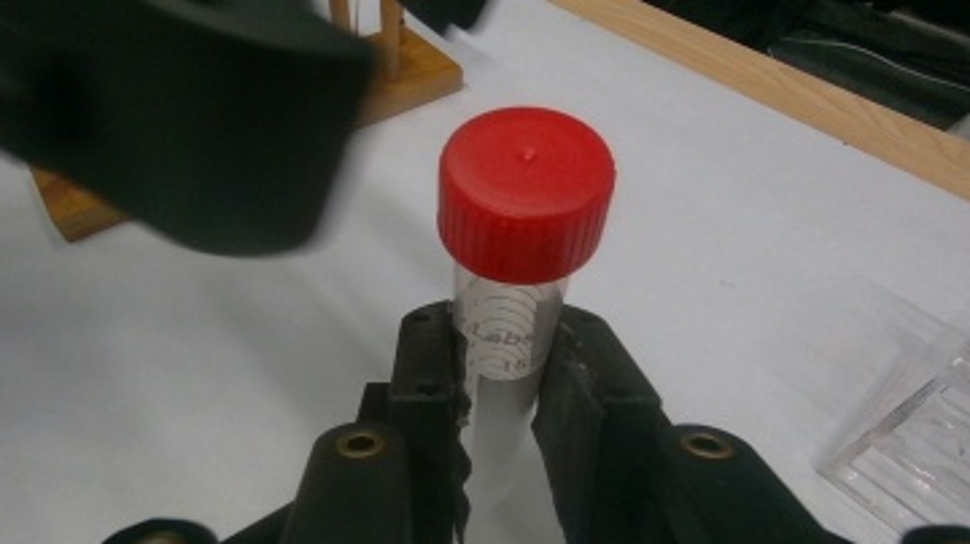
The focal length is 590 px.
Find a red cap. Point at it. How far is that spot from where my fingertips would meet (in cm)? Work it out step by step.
Where the fingertips would meet: at (487, 356), depth ≈ 11.2 cm
Red cap: at (526, 168), depth ≈ 5.6 cm
Forward = object depth - fingertip depth = 5.6 - 11.2 = -5.6 cm
Right of the fingertips ≈ -0.1 cm
Down from the fingertips ≈ -2.1 cm
Straight-line distance = √(forward² + right² + down²) = √((-5.6)² + (-0.1)² + (-2.1)²) = 6.0 cm
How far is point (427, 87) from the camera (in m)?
0.352
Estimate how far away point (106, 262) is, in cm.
27.8
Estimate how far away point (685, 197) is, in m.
0.307
